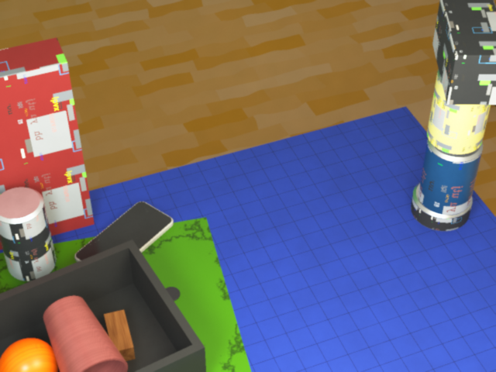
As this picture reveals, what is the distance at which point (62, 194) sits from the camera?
1.30 metres

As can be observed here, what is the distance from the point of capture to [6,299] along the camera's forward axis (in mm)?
1173

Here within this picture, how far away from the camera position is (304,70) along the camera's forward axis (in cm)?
292.8

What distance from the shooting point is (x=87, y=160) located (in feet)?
8.65

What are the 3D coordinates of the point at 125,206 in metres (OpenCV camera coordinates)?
(-0.181, 0.030, 1.391)

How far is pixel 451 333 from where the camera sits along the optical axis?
122.6cm

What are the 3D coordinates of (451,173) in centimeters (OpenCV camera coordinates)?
(27.3, -1.7, 126.8)

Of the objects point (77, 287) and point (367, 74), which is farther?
point (367, 74)

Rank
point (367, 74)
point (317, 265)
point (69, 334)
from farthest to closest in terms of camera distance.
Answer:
point (367, 74) > point (317, 265) > point (69, 334)

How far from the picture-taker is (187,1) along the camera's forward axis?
10.519 ft

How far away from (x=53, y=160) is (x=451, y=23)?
54.3 cm

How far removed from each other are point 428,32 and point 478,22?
1.96 metres

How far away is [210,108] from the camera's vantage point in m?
2.80

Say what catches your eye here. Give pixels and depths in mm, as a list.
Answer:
- block [120,333]: 1191 mm
- phone [129,227]: 1348 mm

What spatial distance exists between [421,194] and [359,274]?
0.15m

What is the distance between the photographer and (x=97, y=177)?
8.495 feet

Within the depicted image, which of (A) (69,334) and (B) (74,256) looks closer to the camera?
(A) (69,334)

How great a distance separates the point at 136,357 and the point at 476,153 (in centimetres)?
52.0
